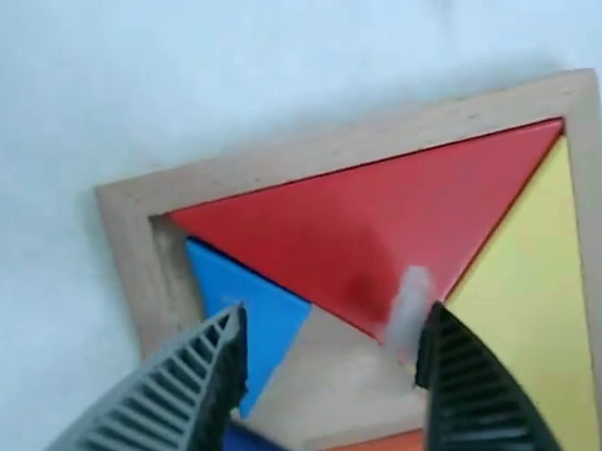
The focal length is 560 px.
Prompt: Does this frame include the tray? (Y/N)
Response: Y

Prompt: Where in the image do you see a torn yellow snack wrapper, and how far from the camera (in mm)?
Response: torn yellow snack wrapper not found

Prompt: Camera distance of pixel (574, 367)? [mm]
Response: 151

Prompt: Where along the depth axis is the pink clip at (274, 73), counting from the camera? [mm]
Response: no pink clip visible

